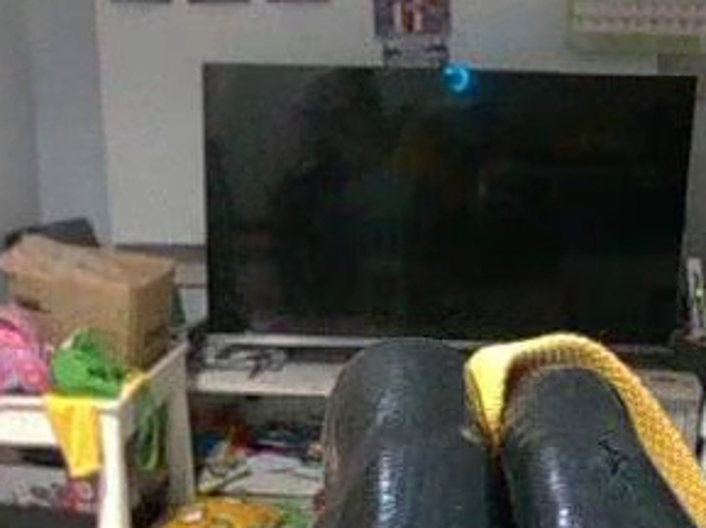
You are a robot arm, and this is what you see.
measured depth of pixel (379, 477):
69 mm
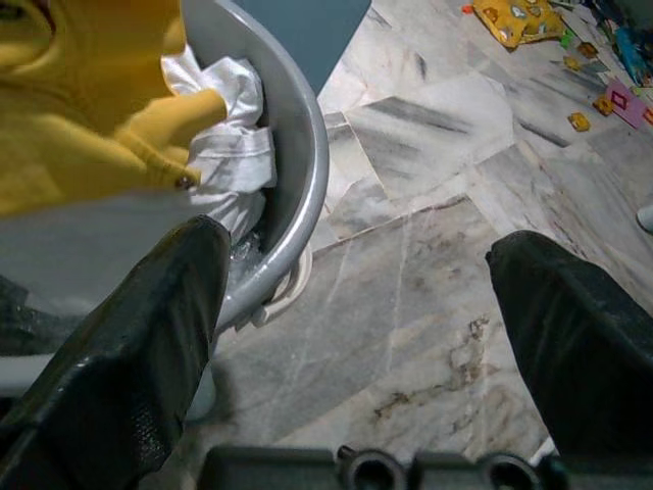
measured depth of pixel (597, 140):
1437 mm
